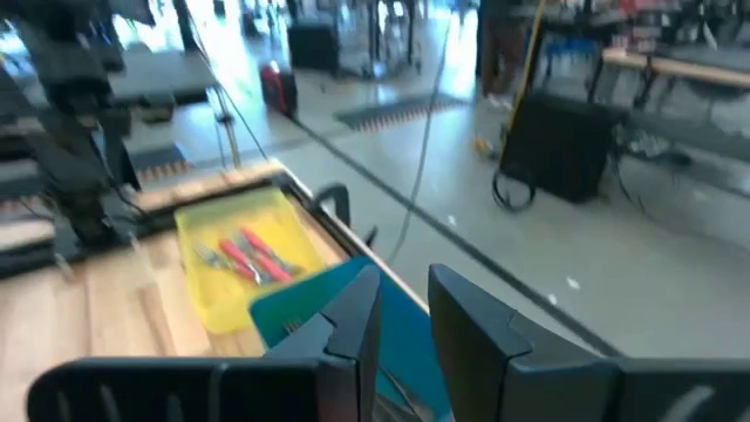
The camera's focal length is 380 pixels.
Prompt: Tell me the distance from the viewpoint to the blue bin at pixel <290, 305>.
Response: The estimated depth of the blue bin at pixel <290, 305> from the camera is 510 mm.

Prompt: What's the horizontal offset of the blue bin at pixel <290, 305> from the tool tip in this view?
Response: The side-to-side move that centers the gripper on the blue bin at pixel <290, 305> is 122 mm left.

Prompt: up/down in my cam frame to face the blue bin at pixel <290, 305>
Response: To face the blue bin at pixel <290, 305> head-on, the arm should shift in its camera frame down.

